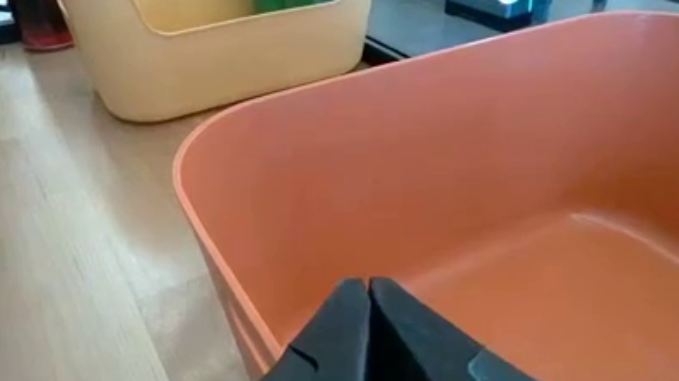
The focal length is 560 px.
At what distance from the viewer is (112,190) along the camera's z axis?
36.9 cm

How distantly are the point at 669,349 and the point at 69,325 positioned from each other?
0.953 feet

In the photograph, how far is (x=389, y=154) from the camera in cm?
25.3

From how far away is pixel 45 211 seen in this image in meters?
0.351

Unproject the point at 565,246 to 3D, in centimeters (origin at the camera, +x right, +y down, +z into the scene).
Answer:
(12.8, 3.2, 32.0)

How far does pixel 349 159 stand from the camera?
242 mm

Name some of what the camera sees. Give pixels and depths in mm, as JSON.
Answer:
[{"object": "orange bin", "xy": [590, 236], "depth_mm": 327}]

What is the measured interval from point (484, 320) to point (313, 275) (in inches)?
3.47

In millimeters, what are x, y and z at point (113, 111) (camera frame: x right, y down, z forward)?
(-183, -64, 442)

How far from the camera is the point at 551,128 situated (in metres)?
0.304

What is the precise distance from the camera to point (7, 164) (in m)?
0.401

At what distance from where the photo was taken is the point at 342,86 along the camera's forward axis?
226 millimetres

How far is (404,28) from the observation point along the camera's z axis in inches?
126.88

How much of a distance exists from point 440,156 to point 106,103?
0.974ft

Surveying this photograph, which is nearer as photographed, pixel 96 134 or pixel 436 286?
pixel 436 286

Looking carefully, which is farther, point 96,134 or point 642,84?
point 96,134

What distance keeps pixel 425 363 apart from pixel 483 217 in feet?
0.806

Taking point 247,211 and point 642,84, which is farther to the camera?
point 642,84
